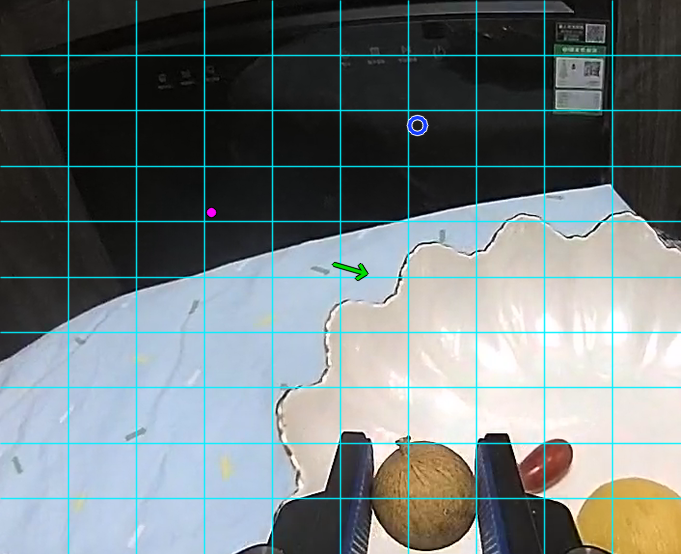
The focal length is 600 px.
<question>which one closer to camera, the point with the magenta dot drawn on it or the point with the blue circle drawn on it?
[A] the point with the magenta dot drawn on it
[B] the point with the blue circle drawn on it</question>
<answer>[B]</answer>
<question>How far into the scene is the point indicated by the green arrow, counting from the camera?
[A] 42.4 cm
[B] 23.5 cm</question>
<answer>[A]</answer>
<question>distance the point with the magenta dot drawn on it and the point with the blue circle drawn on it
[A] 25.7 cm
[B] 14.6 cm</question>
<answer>[A]</answer>
